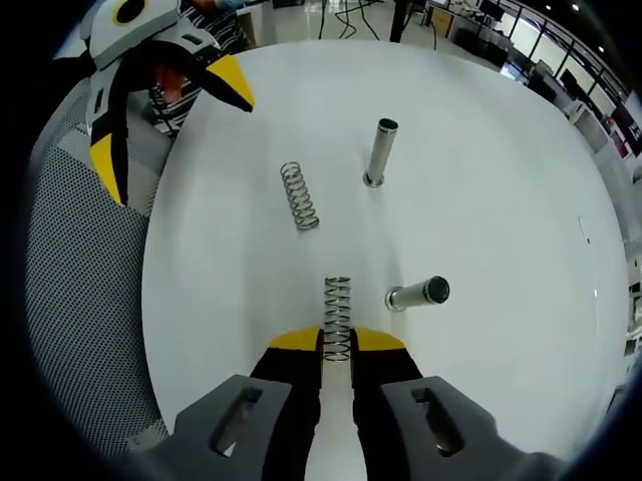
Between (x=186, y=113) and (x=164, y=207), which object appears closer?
(x=164, y=207)

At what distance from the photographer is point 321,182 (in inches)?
6.25

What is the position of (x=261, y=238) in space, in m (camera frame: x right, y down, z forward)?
(-0.047, 0.001, 0.143)

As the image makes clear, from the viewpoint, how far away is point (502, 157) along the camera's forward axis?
0.178 meters

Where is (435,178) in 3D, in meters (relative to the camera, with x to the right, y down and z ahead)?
(0.092, -0.050, 0.161)

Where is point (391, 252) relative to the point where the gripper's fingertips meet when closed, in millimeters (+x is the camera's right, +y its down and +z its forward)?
(39, -52, 14)

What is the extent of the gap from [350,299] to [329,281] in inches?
0.69

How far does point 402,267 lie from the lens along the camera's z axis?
0.444 feet

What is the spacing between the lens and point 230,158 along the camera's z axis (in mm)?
171

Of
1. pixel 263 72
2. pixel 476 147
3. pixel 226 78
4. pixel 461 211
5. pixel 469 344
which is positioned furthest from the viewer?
pixel 263 72

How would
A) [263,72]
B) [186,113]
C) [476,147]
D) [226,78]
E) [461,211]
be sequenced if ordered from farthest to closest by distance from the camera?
[186,113], [263,72], [476,147], [461,211], [226,78]

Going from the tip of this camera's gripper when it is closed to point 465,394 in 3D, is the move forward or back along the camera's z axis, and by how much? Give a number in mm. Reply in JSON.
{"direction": "back", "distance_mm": 26}

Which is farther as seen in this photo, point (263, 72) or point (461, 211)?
point (263, 72)

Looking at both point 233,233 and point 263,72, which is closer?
point 233,233

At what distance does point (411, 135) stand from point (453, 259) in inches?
4.88

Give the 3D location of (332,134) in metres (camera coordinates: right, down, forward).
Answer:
(0.004, -0.094, 0.178)

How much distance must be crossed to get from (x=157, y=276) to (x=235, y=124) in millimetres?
169

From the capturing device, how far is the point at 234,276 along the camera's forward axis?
134 millimetres

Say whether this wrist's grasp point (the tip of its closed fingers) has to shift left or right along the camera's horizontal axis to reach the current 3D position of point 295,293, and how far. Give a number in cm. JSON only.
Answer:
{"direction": "left", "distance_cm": 2.5}

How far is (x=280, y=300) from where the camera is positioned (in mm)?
129

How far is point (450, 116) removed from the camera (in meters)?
0.197

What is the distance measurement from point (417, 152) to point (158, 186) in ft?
0.852

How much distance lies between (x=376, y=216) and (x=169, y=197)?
0.618ft

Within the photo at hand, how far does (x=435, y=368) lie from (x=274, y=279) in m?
0.126

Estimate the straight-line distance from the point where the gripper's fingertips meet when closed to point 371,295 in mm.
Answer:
35

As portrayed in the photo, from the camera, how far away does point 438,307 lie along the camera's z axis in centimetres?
12.5

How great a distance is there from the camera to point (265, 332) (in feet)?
0.397
